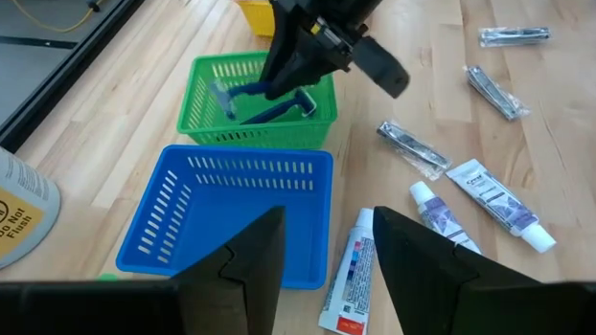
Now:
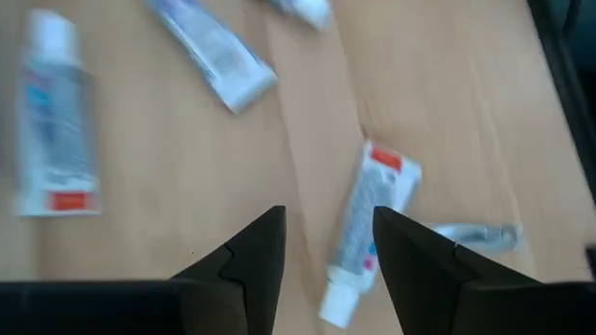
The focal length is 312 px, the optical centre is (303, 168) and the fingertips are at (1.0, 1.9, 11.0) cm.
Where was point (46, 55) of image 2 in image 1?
[364, 231]
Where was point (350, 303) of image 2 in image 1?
out of view
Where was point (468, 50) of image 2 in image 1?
out of view
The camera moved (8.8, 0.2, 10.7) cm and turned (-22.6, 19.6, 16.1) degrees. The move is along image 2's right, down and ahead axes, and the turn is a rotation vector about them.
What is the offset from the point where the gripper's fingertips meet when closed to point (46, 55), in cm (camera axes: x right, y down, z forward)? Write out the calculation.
Same point in image 1: (364, 231)
Lens distortion: small
With the camera's turn undone = (364, 231) rotated by (22.6, -19.6, -16.1) degrees = (254, 103)
Parallax in x = 254 - 46 = 208 px
Pixels from centre = 254 - 303 = -49 px
Depth = (focal length · move right - pixels from centre · move ahead) / parallax = (312 · 8.8 - (-49) · 10.7) / 208 = (2745.6 - (-524.3)) / 208 = 3269.9 / 208 = 15.7 cm
Right of the camera ≈ -13.1 cm
Down from the camera ≈ -5.8 cm
From the fingertips = (right, down, depth) - fingertips = (-13.1, -5.8, 15.7) - (1.0, 1.9, 11.0) = (-14.1, -7.7, 4.7) cm
Would closing now pinch that exact spot? no
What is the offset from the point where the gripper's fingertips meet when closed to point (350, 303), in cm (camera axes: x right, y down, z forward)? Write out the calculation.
Same point in image 1: out of view, so can't triangulate
Estimated depth ≈ 15.9 cm
Right of the camera = (x - centre x) · depth / focal length = (350 - 303) · 15.9 / 312 = 2.4 cm
Down from the camera = (y - centre y) · depth / focal length = (303 - 168) · 15.9 / 312 = 6.9 cm
From the fingertips = (right, down, depth) - fingertips = (2.4, 6.9, 15.9) - (1.0, 1.9, 11.0) = (1.4, 5.0, 4.9) cm
Would closing now pinch that exact spot? no
